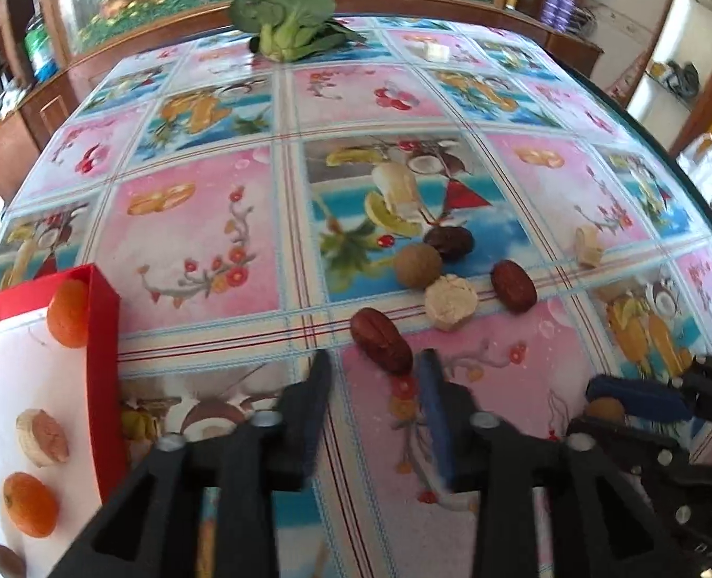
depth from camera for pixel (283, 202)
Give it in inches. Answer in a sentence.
It's about 7.0 inches away.

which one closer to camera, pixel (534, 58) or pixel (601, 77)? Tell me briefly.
Should be pixel (534, 58).

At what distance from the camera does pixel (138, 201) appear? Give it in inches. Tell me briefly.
About 7.0 inches.

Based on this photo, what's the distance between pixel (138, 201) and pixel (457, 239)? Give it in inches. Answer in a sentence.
That's roughly 8.0 inches.

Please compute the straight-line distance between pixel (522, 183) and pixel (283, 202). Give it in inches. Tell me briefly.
About 6.4 inches apart.

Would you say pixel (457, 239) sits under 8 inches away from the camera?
yes

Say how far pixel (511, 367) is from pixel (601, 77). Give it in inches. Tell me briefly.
69.8 inches or so.

